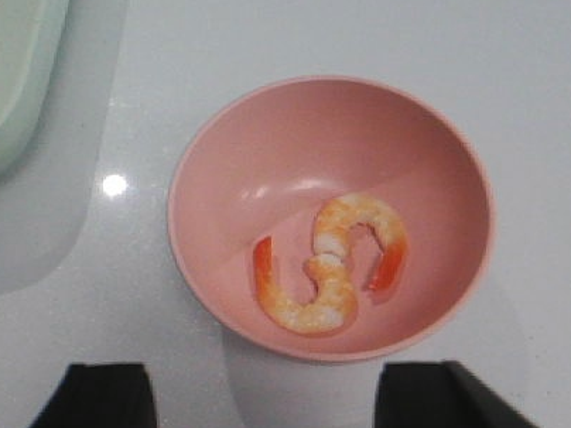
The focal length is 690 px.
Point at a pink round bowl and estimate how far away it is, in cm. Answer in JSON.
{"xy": [225, 146], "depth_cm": 30.6}
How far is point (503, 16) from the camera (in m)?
0.407
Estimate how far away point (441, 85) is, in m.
0.384
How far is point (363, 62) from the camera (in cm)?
39.7
